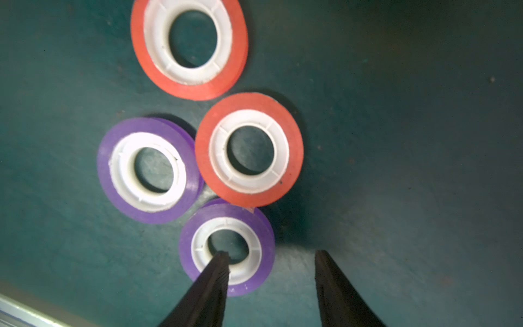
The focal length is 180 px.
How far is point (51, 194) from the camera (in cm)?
10.8
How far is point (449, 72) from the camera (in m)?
0.092
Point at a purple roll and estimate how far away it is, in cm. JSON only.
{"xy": [149, 207], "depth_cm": 10.2}
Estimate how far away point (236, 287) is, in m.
0.108
